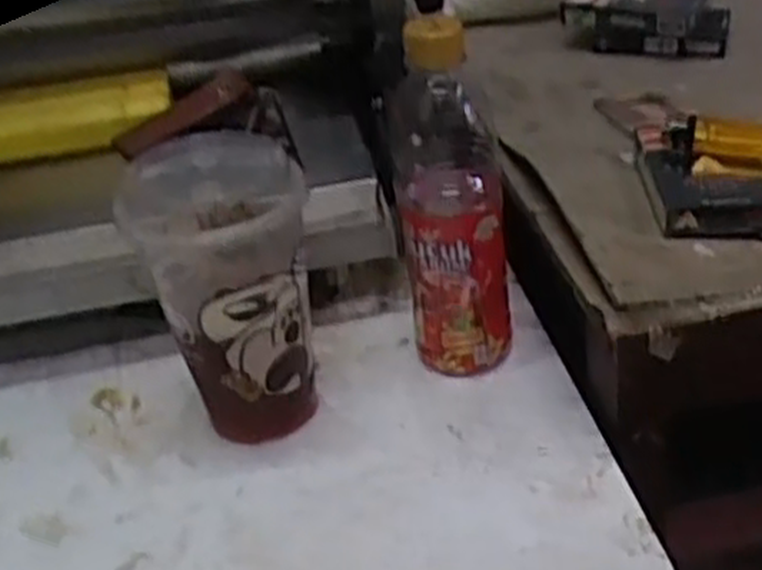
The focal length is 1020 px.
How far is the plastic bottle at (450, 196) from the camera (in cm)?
53.8
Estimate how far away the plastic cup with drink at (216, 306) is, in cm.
52.0
